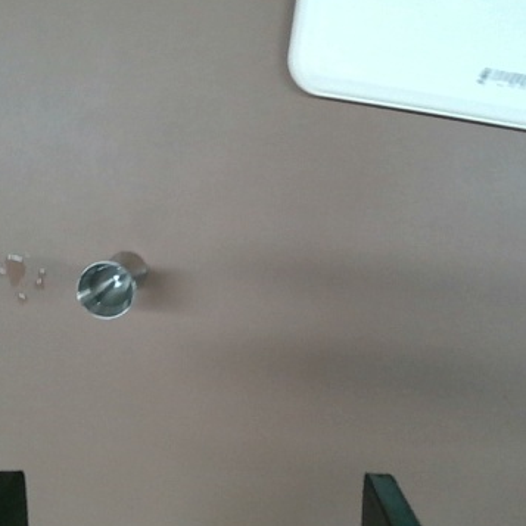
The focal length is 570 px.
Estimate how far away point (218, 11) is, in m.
0.540
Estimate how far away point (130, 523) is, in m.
0.632
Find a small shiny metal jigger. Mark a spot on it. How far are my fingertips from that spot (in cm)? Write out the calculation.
Where the fingertips would meet: pixel (193, 508), depth ≈ 16.4 cm
Small shiny metal jigger: pixel (109, 285), depth ≈ 47.4 cm
Ahead = object depth - fingertip depth = 47.4 - 16.4 = 31.0 cm
Right of the fingertips ≈ -8.9 cm
Down from the fingertips ≈ -6.8 cm
Straight-line distance = sqrt(ahead^2 + right^2 + down^2) = sqrt(31.0^2 + (-8.9)^2 + (-6.8)^2) = 33.0 cm
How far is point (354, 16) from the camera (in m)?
0.542
